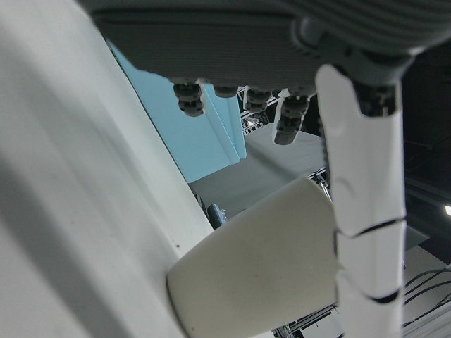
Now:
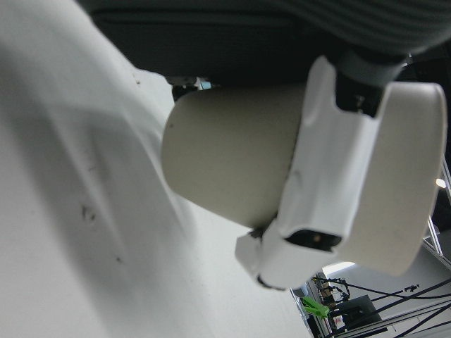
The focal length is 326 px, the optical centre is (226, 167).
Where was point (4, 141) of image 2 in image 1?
out of view
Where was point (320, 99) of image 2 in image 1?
moved
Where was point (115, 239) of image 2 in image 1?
out of view
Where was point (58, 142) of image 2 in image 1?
out of view
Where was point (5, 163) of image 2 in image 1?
out of view
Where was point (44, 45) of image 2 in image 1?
[162, 308]
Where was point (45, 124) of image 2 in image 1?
out of view
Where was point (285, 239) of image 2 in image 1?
on the gripper
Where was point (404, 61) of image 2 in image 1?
on the gripper
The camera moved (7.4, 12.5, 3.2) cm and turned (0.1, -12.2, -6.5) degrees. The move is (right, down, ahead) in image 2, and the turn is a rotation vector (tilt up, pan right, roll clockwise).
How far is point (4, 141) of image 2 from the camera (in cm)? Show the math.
In image 1: out of view, so can't triangulate
Depth by eye ≈ 10.0 cm
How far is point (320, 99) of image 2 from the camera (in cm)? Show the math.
In image 1: it moved, so can't triangulate
Depth by eye ≈ 7.7 cm
